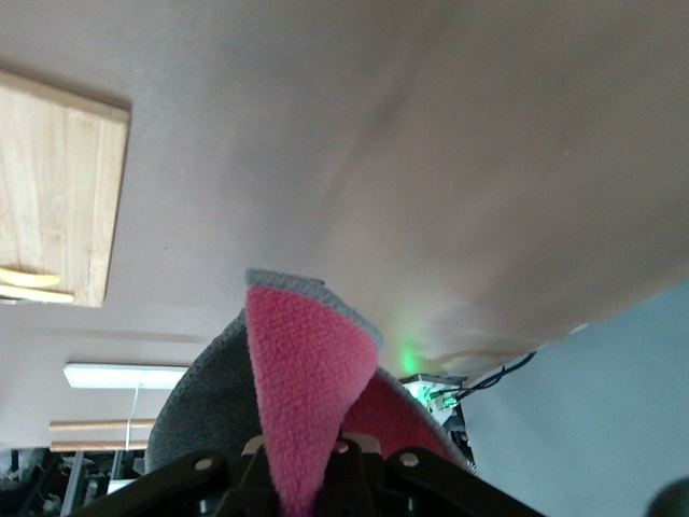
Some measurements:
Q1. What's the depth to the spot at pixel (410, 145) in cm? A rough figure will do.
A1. About 40 centimeters.

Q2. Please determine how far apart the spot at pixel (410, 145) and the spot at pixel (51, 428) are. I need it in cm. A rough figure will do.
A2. About 79 centimeters.

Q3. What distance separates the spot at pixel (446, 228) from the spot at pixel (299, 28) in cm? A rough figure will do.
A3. About 30 centimeters.

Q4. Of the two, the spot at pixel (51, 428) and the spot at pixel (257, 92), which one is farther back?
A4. The spot at pixel (51, 428).

